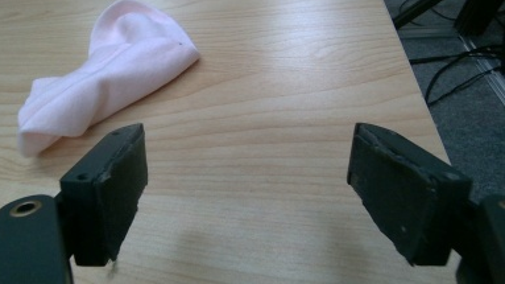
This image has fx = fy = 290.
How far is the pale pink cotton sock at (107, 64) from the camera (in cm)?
19.0
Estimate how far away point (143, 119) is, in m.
0.17
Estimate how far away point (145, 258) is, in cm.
11.6
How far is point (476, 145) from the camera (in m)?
0.90
